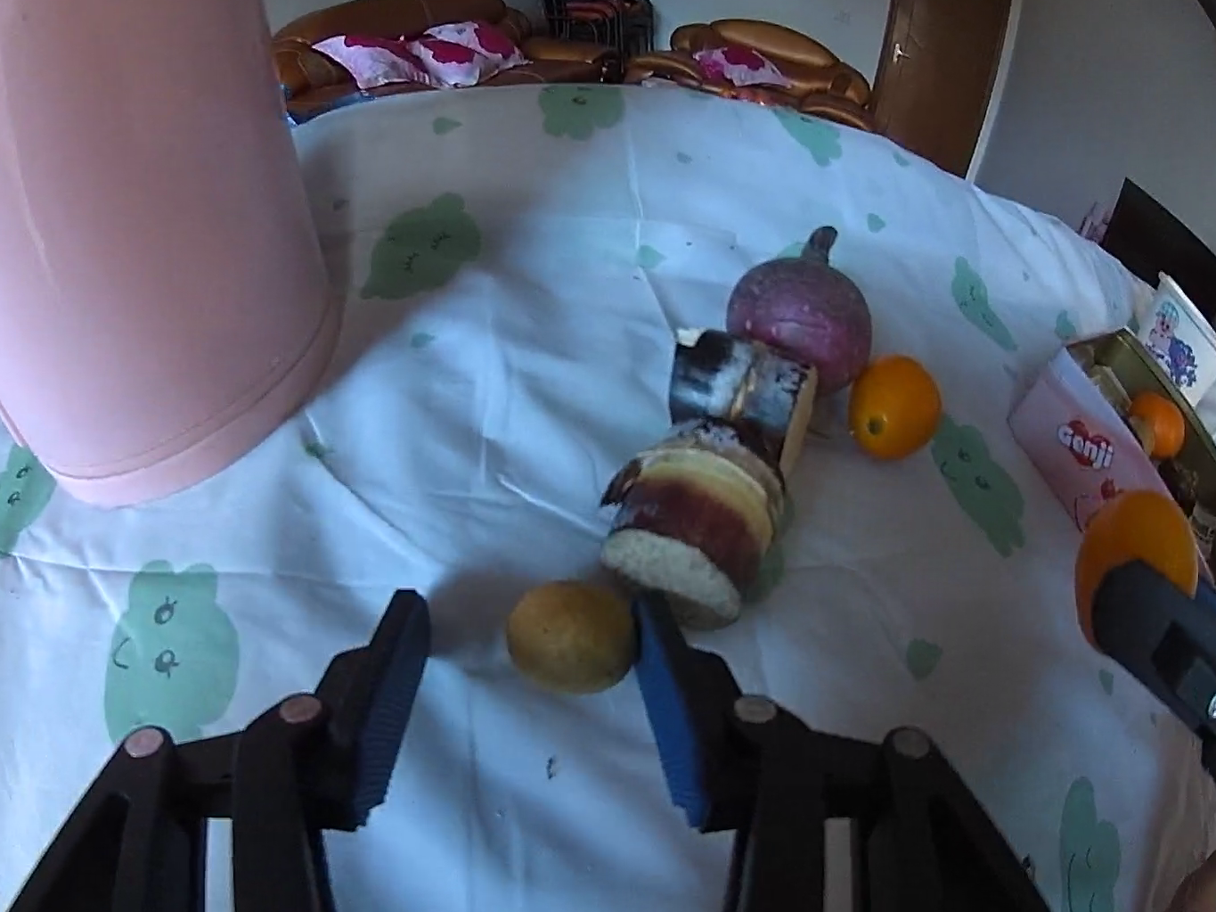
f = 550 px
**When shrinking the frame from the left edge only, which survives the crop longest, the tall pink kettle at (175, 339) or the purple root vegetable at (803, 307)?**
the purple root vegetable

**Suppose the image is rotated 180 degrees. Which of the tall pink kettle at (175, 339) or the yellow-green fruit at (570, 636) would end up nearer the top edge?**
the yellow-green fruit

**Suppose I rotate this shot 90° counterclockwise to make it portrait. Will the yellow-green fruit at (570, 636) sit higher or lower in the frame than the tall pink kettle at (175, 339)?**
higher

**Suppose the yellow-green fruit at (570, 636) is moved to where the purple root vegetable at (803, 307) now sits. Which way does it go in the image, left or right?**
right

